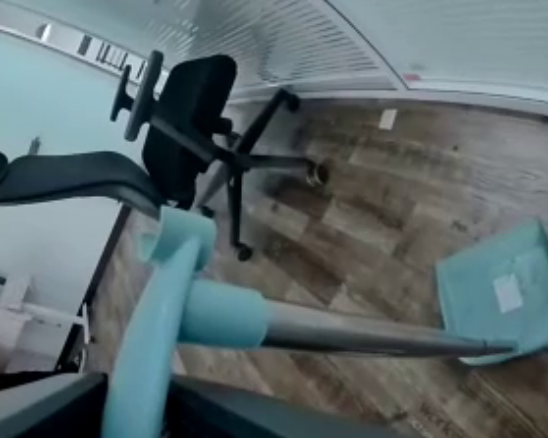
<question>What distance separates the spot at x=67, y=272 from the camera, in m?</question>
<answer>It's about 2.22 m away.</answer>
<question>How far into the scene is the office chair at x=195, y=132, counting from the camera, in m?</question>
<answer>Its depth is about 0.79 m.</answer>
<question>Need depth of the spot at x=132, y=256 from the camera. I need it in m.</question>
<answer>The depth is 2.05 m.</answer>
